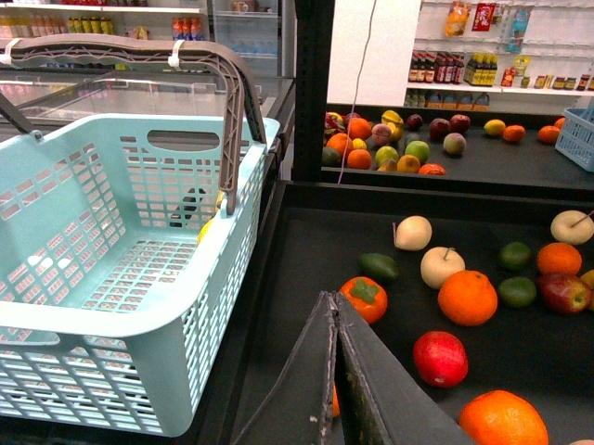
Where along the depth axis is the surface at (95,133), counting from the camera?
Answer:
The depth is 508 millimeters.
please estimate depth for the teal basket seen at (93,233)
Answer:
Close to 501 millimeters.
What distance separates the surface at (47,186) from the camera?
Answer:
It's about 429 millimeters away.
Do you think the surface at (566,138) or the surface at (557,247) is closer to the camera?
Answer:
Closer: the surface at (557,247)
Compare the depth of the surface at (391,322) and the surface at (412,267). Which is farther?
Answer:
The more distant is the surface at (412,267).
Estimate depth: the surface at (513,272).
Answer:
786 millimeters.
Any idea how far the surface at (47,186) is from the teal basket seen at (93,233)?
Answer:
Just about 92 millimeters.
